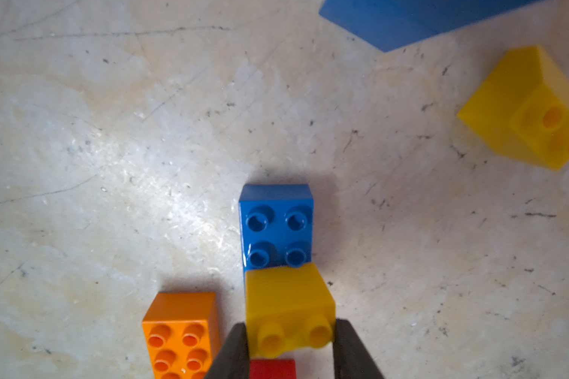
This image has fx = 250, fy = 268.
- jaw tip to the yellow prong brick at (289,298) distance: 0.016 m.
